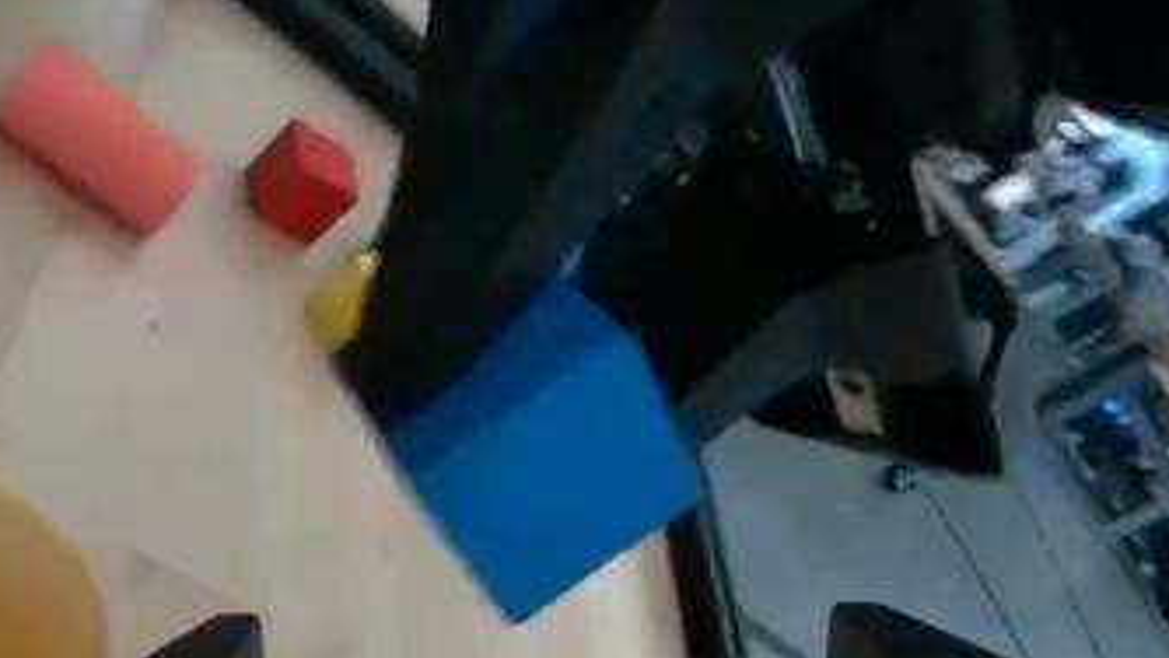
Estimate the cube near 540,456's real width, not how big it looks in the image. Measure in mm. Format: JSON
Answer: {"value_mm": 29}
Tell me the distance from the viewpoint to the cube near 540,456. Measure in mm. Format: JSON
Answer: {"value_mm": 128}
